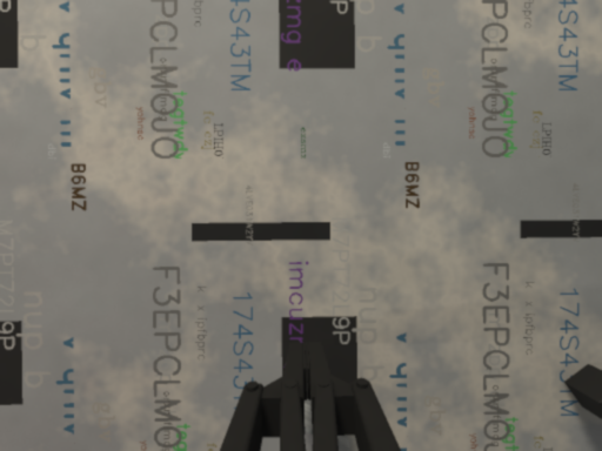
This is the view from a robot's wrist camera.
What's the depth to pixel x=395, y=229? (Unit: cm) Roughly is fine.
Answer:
Maybe 16 centimeters.
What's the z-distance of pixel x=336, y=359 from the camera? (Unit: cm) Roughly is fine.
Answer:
Roughly 16 centimeters from the viewpoint.
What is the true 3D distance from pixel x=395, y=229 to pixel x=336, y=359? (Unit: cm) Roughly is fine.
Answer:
Roughly 9 centimeters.
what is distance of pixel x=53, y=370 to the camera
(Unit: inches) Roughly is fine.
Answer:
Depth: 6 inches.
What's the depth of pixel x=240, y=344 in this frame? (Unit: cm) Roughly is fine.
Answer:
Maybe 16 centimeters.
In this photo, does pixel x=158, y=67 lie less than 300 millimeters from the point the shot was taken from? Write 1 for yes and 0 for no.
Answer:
1
